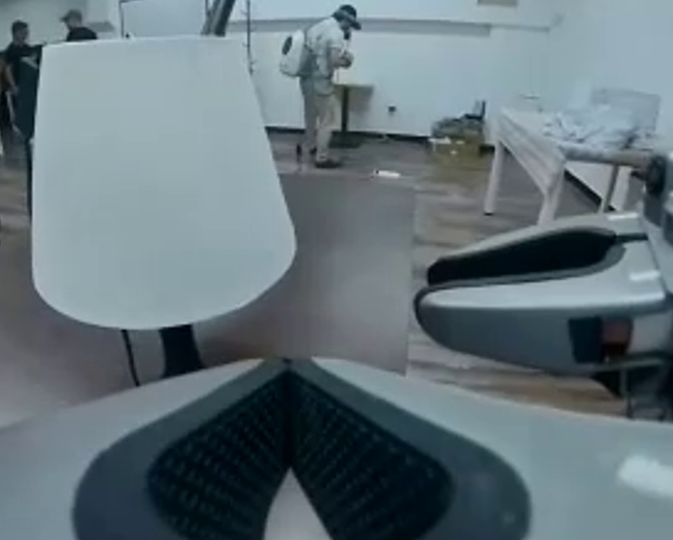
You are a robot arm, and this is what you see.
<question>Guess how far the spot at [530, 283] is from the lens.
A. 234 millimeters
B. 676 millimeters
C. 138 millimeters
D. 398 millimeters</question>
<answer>C</answer>
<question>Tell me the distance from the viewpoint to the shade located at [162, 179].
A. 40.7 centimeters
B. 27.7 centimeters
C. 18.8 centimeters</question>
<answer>C</answer>
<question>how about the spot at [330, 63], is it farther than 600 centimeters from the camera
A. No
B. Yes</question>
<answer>A</answer>
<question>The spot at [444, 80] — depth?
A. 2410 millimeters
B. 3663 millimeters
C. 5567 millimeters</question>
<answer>B</answer>
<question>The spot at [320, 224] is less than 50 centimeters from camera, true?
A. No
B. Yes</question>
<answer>A</answer>
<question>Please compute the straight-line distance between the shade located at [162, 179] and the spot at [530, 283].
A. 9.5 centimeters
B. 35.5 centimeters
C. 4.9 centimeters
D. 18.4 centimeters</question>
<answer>D</answer>
